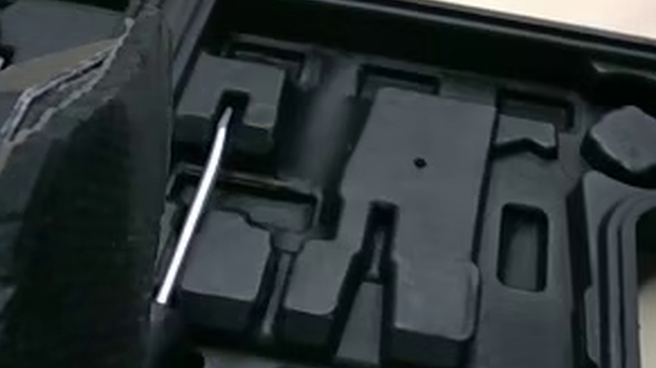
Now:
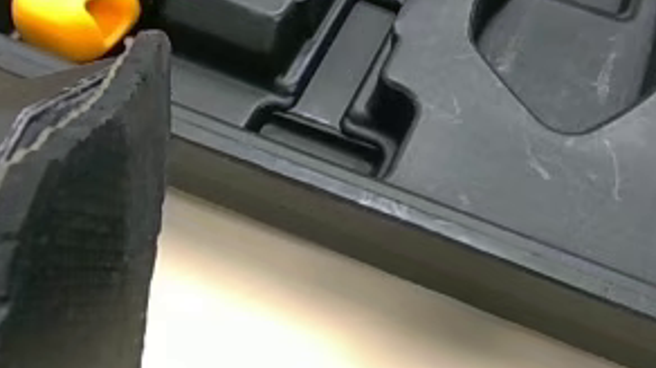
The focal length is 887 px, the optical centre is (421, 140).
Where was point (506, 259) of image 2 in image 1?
out of view
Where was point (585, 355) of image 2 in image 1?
out of view
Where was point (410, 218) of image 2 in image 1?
out of view
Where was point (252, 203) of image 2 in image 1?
out of view
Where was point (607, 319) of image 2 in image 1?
out of view
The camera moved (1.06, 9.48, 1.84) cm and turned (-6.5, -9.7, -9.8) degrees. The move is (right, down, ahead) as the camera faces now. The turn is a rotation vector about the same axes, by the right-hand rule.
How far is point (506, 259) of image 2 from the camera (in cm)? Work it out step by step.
Match in image 1: out of view, so can't triangulate
Depth by eye ≈ 14.6 cm
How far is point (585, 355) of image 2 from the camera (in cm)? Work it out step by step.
Match in image 1: out of view, so can't triangulate
Depth by eye ≈ 16.7 cm
